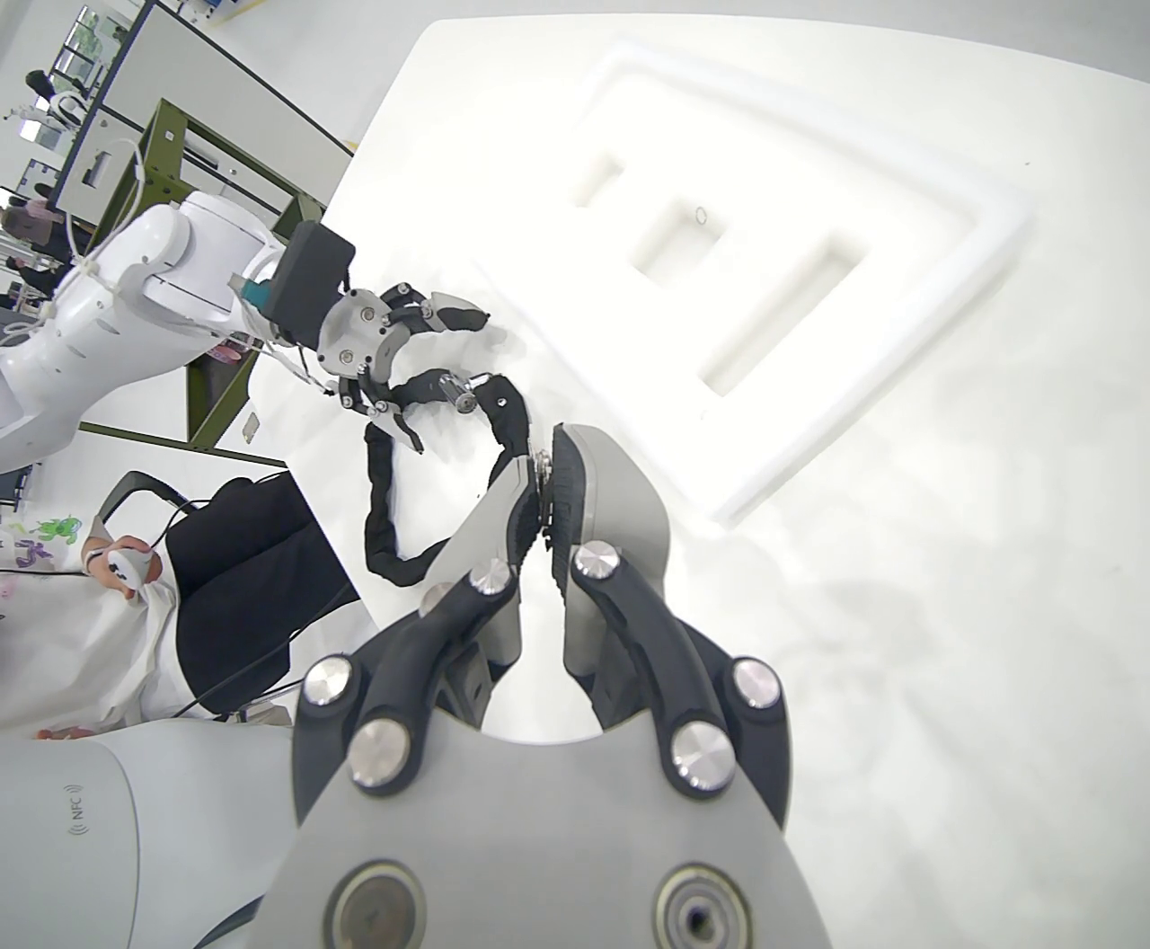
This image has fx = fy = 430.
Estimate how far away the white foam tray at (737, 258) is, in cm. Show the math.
True size ~ 22.5 cm
Edge pixels: (585, 383), (851, 115)
Size in pixels = sqrt((851 - 585)**2 + (383 - 115)**2) = 378 px
Distance from the camera = focal length * true size / size in pixels = 430 * 22.5 / 378 = 25.6 cm
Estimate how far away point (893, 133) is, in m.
0.225
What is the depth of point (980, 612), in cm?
18.8
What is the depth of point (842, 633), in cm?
21.9
